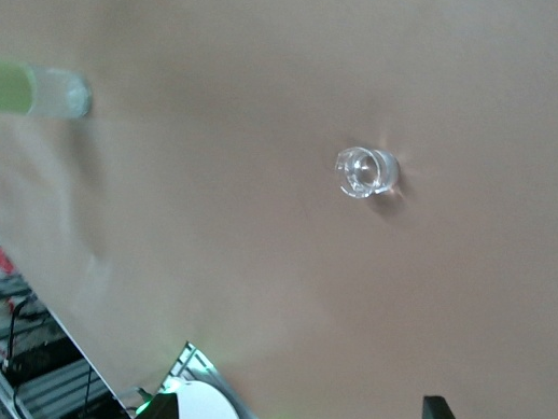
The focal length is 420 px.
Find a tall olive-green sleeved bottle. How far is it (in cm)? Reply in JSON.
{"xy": [33, 89], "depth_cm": 59.4}
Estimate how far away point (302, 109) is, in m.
0.489
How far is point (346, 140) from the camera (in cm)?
47.1
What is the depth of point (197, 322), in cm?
65.2
